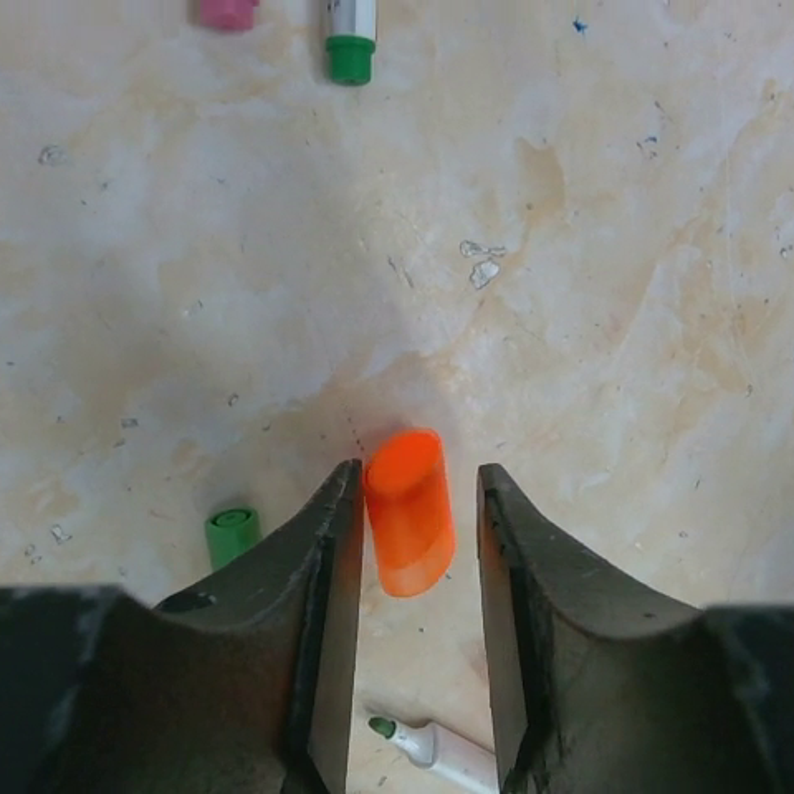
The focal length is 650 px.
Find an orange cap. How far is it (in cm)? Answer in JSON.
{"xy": [406, 483], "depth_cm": 14.3}
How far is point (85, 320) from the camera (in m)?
0.133
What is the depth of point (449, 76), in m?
0.148
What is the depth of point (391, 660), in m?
0.177
